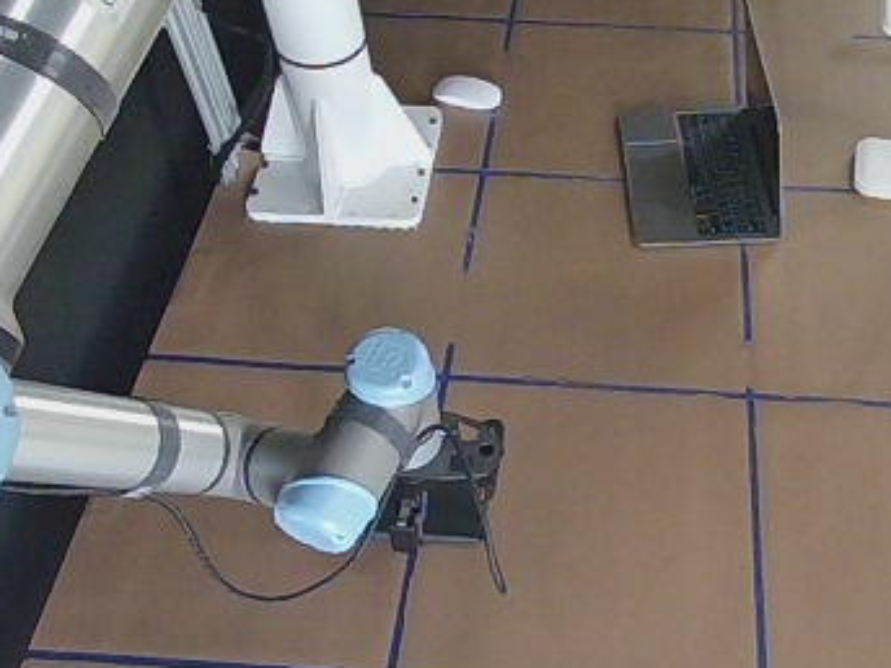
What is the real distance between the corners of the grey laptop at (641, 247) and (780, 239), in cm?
20.5
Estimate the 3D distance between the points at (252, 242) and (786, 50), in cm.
96.0
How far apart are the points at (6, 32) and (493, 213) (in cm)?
93.8
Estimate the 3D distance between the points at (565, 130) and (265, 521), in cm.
79.8
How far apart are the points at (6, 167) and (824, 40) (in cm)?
149.7
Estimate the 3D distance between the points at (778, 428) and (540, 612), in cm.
38.7
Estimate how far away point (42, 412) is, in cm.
68.4
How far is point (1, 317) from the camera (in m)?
0.500
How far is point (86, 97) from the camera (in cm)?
53.6
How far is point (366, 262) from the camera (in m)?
1.368
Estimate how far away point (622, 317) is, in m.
1.312
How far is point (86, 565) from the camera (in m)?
1.099
